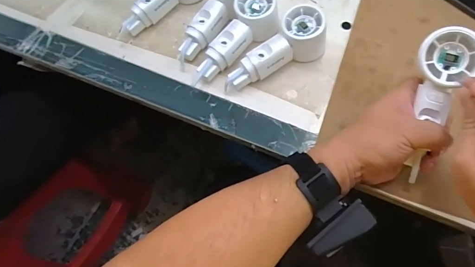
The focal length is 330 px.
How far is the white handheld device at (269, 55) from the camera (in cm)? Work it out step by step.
Edges: (227, 75), (326, 35)
Actual size ≈ 14.1 cm
Size in the image = √((326 - 227)² + (75 - 35)²) = 107 px
Distance from the camera = focal length × actual size / size in the image = 330 × 14.1 / 107 = 43.5 cm
